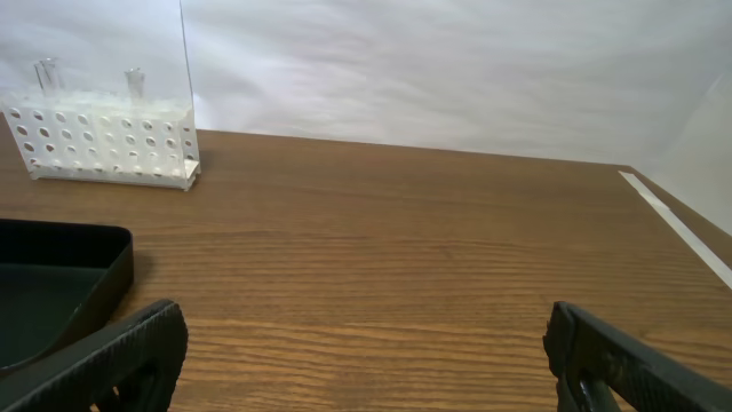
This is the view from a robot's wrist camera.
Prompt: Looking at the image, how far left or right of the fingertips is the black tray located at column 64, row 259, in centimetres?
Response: 27.2 cm to the left

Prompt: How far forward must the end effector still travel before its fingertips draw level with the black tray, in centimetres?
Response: 15.8 cm

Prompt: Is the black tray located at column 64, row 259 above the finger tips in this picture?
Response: yes

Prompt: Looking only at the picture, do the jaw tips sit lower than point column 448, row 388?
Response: no

